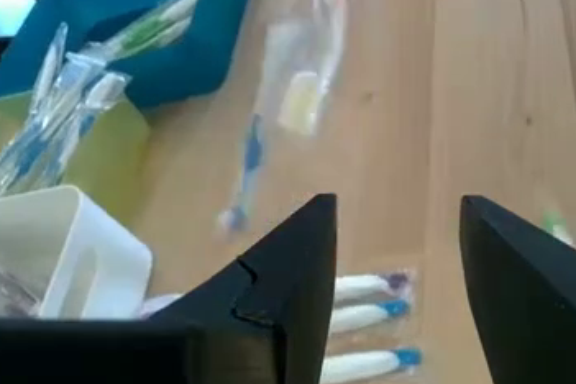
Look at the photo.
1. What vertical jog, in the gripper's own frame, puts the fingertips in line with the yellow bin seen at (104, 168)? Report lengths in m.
down by 0.12 m
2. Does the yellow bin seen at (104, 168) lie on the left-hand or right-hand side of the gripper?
left
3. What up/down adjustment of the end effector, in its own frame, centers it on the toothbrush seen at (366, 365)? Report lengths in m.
down by 0.16 m
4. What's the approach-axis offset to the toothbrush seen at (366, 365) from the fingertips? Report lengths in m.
0.13 m
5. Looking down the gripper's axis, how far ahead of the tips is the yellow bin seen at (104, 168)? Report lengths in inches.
11 in
